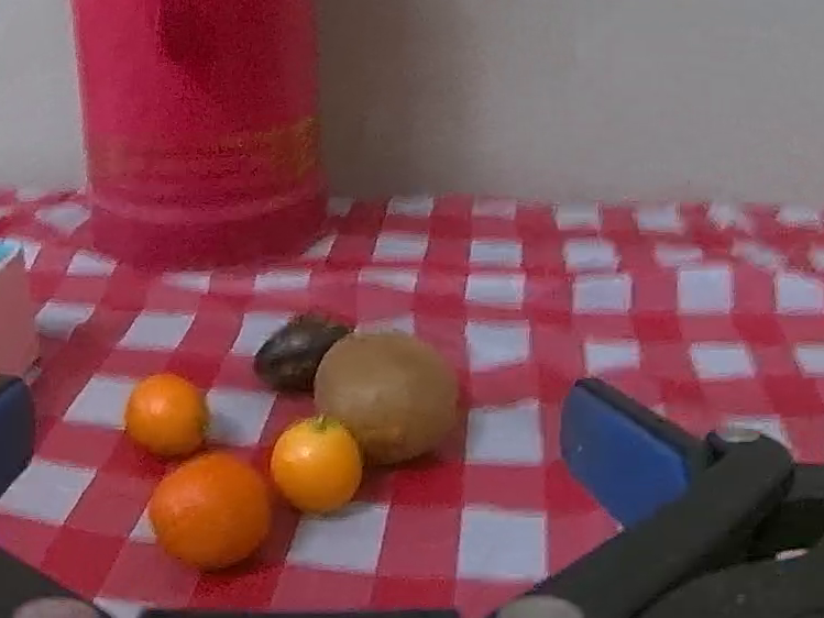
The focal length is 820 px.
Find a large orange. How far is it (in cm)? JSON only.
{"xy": [209, 510], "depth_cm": 23.8}
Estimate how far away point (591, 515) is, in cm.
26.1
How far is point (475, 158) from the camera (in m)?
0.563
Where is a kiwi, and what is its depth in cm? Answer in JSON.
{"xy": [386, 386], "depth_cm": 28.9}
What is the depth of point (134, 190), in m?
0.452
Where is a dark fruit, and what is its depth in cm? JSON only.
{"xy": [288, 361], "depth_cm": 33.5}
